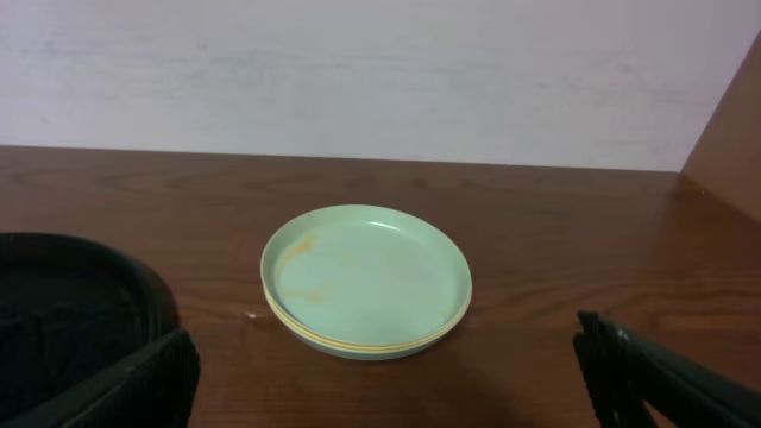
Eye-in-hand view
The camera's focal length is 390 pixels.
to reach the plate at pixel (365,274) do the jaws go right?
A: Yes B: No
B: No
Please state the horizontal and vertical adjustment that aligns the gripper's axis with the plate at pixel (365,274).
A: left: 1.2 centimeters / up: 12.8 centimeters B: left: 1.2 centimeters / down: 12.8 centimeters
B: left: 1.2 centimeters / down: 12.8 centimeters
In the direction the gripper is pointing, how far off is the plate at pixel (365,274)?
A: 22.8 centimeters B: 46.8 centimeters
A: 22.8 centimeters
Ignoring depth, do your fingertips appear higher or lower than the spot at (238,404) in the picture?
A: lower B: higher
B: higher
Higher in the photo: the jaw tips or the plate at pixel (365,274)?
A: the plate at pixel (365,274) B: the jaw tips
A: the plate at pixel (365,274)
